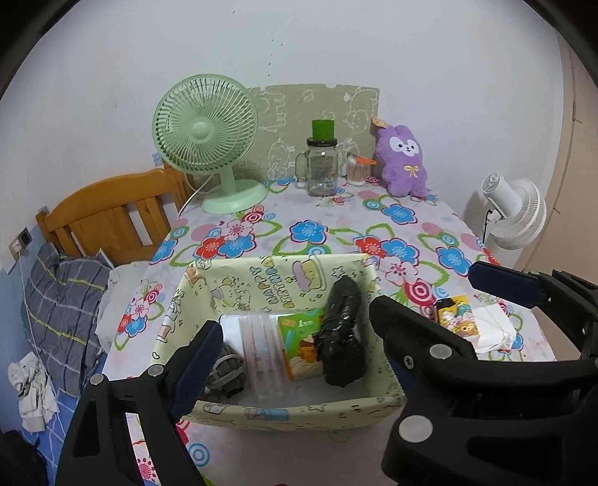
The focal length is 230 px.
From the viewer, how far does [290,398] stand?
20.3cm

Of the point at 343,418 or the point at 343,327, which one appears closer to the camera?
the point at 343,418

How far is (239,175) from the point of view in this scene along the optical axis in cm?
63.7

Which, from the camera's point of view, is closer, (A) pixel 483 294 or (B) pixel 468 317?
(B) pixel 468 317

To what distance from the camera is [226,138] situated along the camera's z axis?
1.220 feet

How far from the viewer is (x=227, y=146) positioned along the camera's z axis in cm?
38.6

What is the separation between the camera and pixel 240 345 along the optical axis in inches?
9.66

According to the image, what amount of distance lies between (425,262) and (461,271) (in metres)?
0.071

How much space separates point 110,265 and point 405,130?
1147 mm

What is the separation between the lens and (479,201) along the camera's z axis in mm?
727

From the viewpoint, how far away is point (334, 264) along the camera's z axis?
23.3cm

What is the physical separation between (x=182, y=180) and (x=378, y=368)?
0.666 metres

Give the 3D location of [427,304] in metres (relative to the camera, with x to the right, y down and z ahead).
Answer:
(0.181, 0.063, 0.292)

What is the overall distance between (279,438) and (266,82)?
707mm

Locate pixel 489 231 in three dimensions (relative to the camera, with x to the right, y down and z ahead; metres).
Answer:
(0.692, -0.108, 0.633)

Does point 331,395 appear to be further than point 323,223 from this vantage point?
No

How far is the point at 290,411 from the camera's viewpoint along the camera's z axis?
0.397ft

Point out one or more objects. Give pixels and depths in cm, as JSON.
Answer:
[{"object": "pale-yellow storage box", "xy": [284, 413], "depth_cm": 11.9}, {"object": "black plastic roll", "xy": [342, 336], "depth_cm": 19.3}, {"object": "zip bag", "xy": [262, 351], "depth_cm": 22.7}]
